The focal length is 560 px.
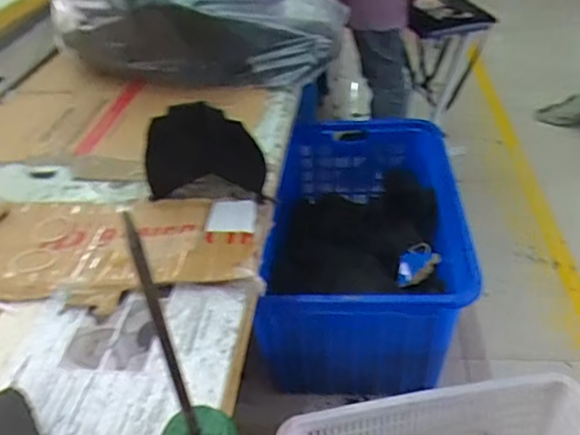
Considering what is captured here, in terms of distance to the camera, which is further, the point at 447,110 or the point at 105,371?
the point at 447,110

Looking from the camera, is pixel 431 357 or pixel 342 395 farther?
pixel 342 395

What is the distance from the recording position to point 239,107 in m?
0.945

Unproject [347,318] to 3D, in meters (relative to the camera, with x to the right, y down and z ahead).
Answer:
(0.116, 0.205, 1.118)

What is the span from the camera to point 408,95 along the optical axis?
2077 mm

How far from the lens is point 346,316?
111.0 cm

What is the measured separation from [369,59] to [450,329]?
101.7 cm

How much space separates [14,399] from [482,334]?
137.0 centimetres

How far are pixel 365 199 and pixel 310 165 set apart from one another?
0.218 metres

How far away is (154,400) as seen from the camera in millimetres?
493

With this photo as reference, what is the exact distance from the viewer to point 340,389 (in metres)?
1.339

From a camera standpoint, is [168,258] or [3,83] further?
[3,83]

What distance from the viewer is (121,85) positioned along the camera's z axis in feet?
3.516

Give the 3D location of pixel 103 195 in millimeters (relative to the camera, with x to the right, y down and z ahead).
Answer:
(-257, -30, 775)

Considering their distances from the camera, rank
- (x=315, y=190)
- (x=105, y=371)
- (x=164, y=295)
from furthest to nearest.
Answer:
(x=315, y=190)
(x=164, y=295)
(x=105, y=371)

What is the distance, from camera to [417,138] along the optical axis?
5.452 ft

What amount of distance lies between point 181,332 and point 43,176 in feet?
1.338

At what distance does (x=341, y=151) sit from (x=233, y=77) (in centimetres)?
74.5

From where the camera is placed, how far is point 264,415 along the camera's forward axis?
128.7 centimetres

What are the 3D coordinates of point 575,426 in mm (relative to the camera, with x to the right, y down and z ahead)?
(541, 396, 1038)

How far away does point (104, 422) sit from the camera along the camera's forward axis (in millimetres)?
481

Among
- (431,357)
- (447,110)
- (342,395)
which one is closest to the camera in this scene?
(431,357)

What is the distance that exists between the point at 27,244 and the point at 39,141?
292 millimetres
